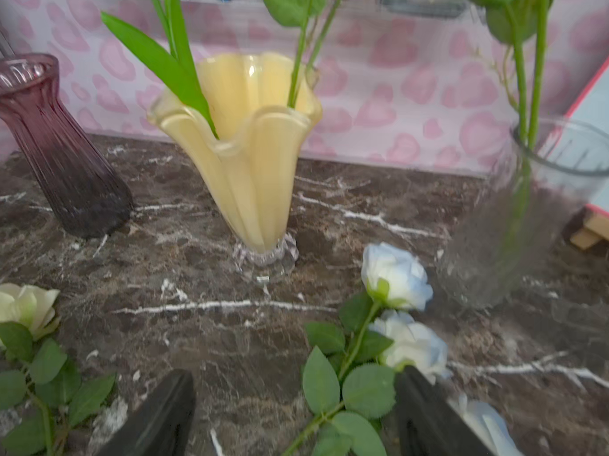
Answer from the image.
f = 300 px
- If a robot told to pick up whichever of the cream-yellow rose seen at (3, 304) or the marble is on the right grabbed the wrong one, which did it grab?
- The cream-yellow rose.
- If the arm carries something sideways from the marble to the cream-yellow rose seen at (3, 304), which direction does it move across the picture, right or left?
- Left.
